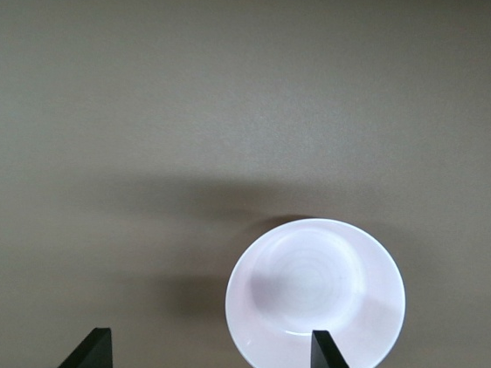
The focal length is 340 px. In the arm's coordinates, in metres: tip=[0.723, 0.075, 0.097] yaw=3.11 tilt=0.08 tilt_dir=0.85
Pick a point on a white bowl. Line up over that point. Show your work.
White bowl: pixel (315, 274)
Where the gripper would land: (227, 269)
Error right in the picture ≈ 0.067 m
Error up in the picture ≈ -0.004 m
Picture right, in the arm's axes = (cos(yaw), sin(yaw)) = (cos(3.11), sin(3.11)) = (-1.000, 0.032)
Picture up, in the arm's axes = (-sin(yaw), cos(yaw)) = (-0.032, -1.000)
Move = error right * picture right + error up * picture up = 0.067 * (-1.000, 0.032) + (-0.004) * (-0.032, -1.000) = (-0.067, 0.006) m
Goal = tip + move = (0.723, 0.075) + (-0.067, 0.006) = (0.656, 0.081) m
Distance to move = sqrt((-0.067)^2 + 0.006^2) = 0.067 m
Lined up to begin with (within 0.02 m)? 0.067 >= 0.02, so no
